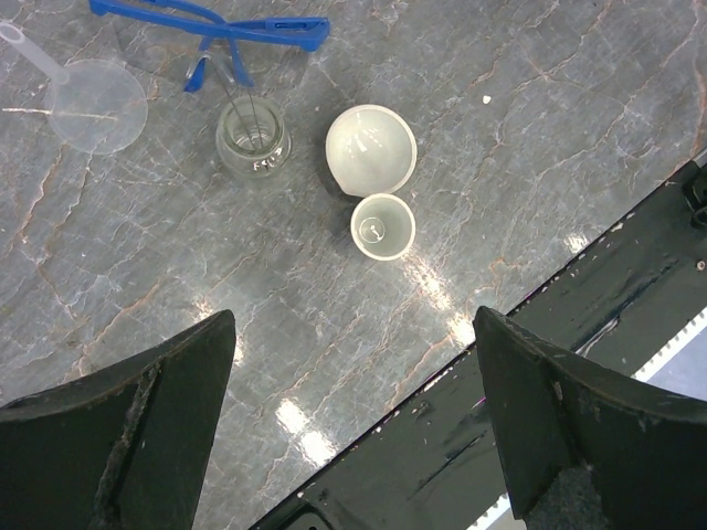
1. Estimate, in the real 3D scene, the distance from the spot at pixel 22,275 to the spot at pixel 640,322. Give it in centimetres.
about 47.9 cm
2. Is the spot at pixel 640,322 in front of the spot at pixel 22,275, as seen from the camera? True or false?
false
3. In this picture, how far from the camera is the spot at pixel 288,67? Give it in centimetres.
about 31.5 cm
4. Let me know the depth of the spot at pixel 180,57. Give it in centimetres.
about 30.1 cm
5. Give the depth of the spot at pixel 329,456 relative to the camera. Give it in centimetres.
about 32.8 cm
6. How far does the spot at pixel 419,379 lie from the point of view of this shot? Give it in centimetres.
about 33.9 cm
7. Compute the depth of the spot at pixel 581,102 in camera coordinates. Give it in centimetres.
about 36.0 cm
